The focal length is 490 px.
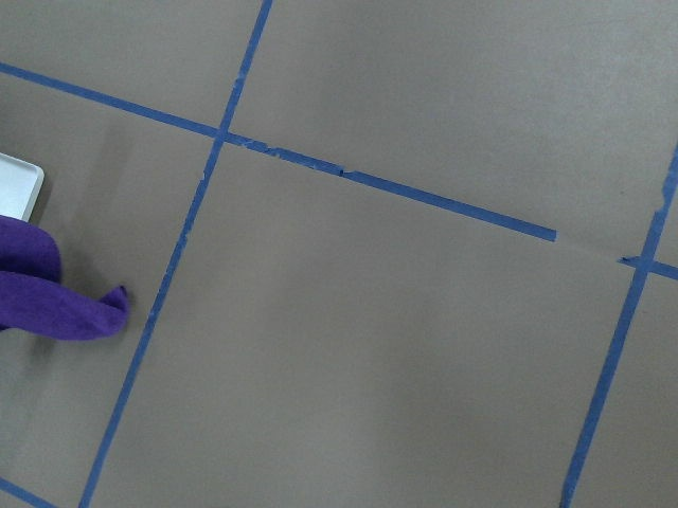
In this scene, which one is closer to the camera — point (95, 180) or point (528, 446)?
point (528, 446)

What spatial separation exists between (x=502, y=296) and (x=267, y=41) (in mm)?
331

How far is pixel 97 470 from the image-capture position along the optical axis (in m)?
0.468

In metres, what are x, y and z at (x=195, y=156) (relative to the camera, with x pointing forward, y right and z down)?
(0.484, -0.143, -0.095)

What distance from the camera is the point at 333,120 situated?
0.463m

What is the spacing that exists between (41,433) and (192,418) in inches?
6.32

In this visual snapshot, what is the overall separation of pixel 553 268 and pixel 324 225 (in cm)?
20.2

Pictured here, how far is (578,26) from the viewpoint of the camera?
432mm

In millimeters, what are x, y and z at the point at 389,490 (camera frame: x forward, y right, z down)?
(420, 42, 204)

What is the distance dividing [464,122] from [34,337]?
47.0cm

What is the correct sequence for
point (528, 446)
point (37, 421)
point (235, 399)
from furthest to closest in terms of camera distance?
point (37, 421)
point (235, 399)
point (528, 446)

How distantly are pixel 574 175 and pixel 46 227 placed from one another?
51.3 centimetres

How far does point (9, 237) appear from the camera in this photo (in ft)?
1.444

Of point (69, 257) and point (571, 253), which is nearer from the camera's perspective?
point (571, 253)

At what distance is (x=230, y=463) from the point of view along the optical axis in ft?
1.464

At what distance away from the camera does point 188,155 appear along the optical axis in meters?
0.485

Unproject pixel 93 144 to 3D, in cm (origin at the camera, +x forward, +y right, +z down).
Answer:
(50.5, -25.4, -11.1)

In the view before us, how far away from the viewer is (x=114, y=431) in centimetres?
46.9

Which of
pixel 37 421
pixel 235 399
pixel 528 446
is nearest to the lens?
pixel 528 446

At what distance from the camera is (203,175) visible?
18.90 inches

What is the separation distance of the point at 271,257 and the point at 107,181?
193 mm

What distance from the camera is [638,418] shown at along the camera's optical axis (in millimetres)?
391

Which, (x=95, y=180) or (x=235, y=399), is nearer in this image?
(x=235, y=399)
